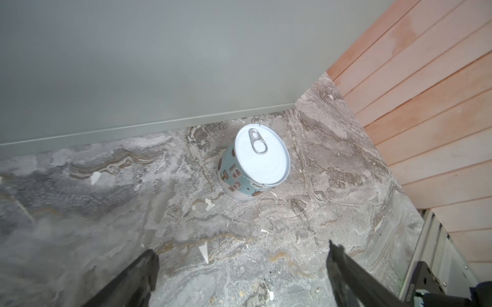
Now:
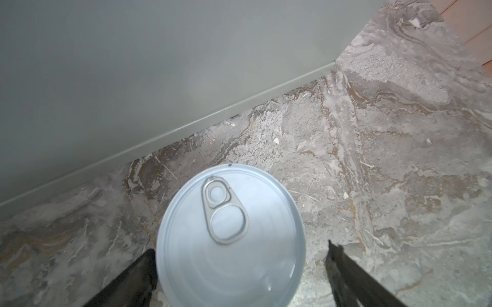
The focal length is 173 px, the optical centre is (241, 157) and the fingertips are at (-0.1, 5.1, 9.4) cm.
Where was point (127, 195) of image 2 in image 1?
[187, 144]
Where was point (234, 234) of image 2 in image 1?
[263, 151]
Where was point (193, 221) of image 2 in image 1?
[246, 142]
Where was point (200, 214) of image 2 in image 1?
[248, 140]
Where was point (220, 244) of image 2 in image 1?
[257, 153]
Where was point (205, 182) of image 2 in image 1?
[250, 130]
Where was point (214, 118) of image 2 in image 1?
[236, 114]
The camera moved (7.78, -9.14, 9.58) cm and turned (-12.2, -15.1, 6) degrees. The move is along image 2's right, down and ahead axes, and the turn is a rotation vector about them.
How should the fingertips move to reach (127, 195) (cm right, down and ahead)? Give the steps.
In image 1: (187, 144)
Lens distortion: small
Without the rotation = (187, 144) rotated by (12.2, 15.1, -6) degrees = (230, 111)
Parallax in x = 230 - 127 = 103 px
Pixels from centre = 230 - 241 = -11 px
Depth = (focal length * move right - pixels from centre * move ahead) / parallax = (173 * 7.78 - (-11) * 9.58) / 103 = (1345.94 - (-105.38)) / 103 = 1451.32 / 103 = 14.1 cm
Right of the camera ≈ -9.2 cm
Down from the camera ≈ 2.9 cm
From the fingertips = (right, down, depth) - fingertips = (-9.2, 2.9, 14.1) - (-0.1, 5.1, 9.4) = (-9.1, -2.2, 4.7) cm
Between the fingers? no
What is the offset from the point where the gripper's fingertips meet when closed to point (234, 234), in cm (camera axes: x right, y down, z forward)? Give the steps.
In image 1: (263, 151)
Lens distortion: small
Without the rotation = (263, 151) rotated by (12.2, 15.1, -6) degrees = (311, 106)
Parallax in y = 106 - 234 = -128 px
Pixels from centre = 106 - 157 = -51 px
Depth = (focal length * move down - pixels from centre * move ahead) / parallax = (173 * (-9.14) - (-51) * 9.58) / (-128) = (-1581.22 - (-488.58)) / (-128) = -1092.64 / (-128) = 8.5 cm
Right of the camera ≈ -0.3 cm
Down from the camera ≈ 3.5 cm
From the fingertips = (right, down, depth) - fingertips = (-0.3, 3.5, 8.5) - (-0.1, 5.1, 9.4) = (-0.2, -1.6, -0.9) cm
Between the fingers? maybe
